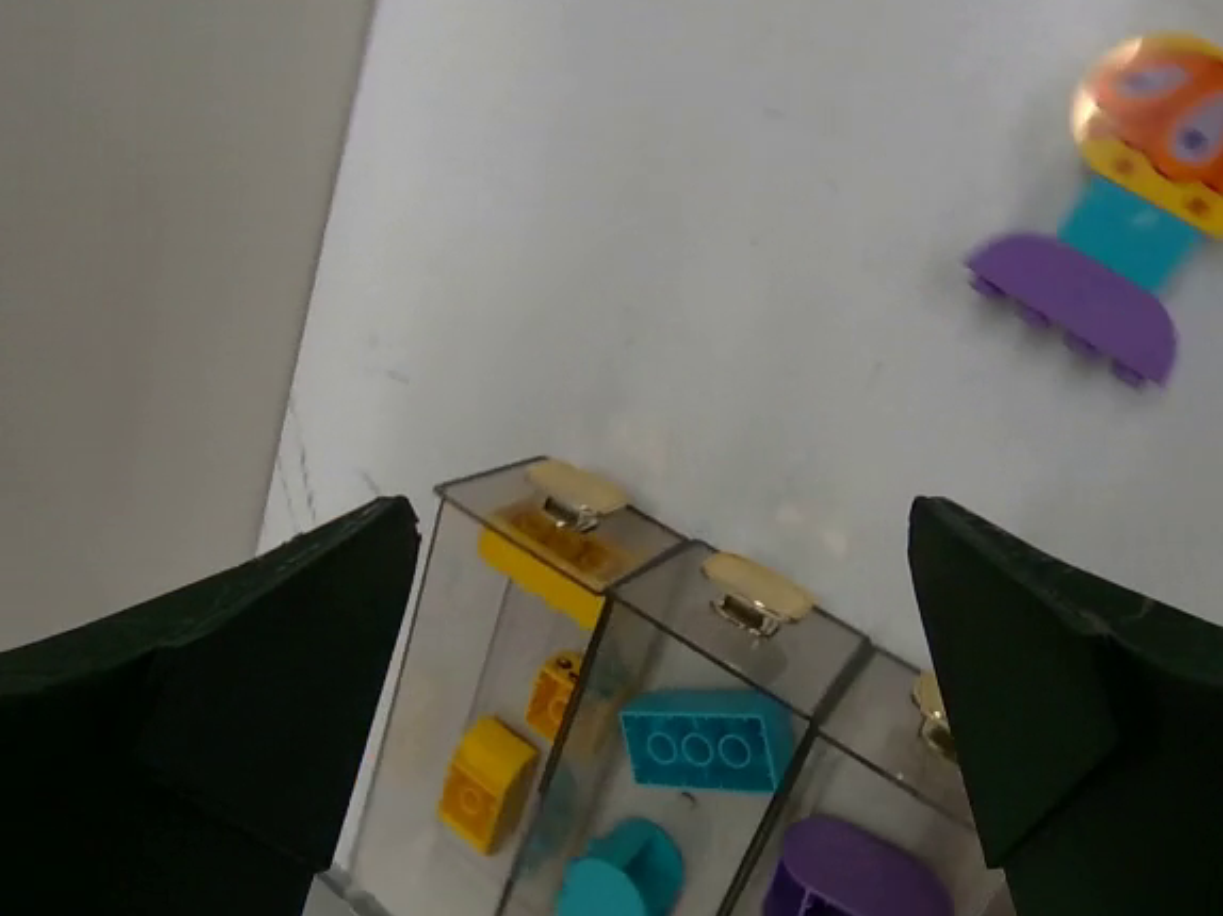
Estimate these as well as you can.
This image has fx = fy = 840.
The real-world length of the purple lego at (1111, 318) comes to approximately 6 cm.
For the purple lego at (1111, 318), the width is 2 cm.
